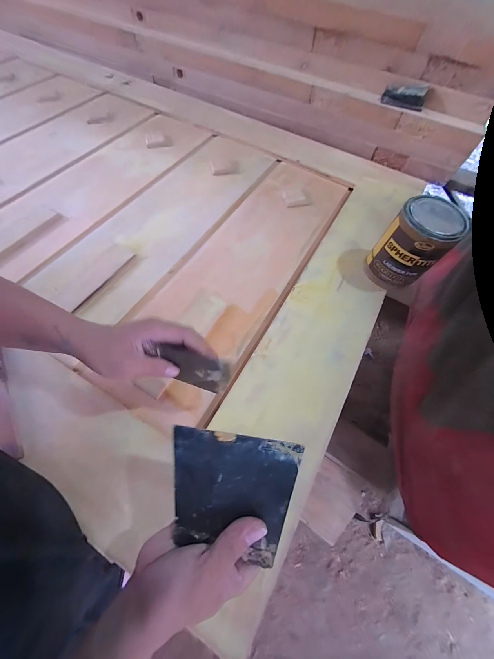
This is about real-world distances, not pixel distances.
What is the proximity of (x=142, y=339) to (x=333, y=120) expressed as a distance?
0.888 metres

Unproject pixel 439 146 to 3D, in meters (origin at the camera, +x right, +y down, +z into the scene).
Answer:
(0.549, -0.521, 0.677)

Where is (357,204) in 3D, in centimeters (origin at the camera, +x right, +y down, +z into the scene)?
(28.2, -31.7, 60.5)

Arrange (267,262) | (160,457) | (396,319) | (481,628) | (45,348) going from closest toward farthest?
(45,348), (160,457), (267,262), (481,628), (396,319)

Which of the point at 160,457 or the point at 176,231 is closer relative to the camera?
the point at 160,457

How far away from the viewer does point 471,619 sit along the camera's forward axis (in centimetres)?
88.2

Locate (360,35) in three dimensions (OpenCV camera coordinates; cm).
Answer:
(30.0, -77.8, 62.9)

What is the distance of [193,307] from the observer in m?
0.441

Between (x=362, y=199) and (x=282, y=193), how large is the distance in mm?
207

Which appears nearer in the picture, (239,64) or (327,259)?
(327,259)

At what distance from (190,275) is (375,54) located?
0.810 meters

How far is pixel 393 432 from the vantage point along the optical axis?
1023 mm

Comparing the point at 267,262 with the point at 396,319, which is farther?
the point at 396,319

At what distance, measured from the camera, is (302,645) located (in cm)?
85.1

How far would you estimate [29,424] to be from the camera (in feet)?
1.108

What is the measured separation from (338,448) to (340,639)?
0.666 m

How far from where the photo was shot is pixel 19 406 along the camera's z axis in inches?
13.78

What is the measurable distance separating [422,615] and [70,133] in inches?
79.51

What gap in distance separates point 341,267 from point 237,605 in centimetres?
54.2

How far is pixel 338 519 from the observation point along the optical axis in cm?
95.3

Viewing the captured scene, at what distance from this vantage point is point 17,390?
359mm

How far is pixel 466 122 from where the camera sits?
0.644m

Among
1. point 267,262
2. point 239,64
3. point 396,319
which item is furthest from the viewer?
point 396,319
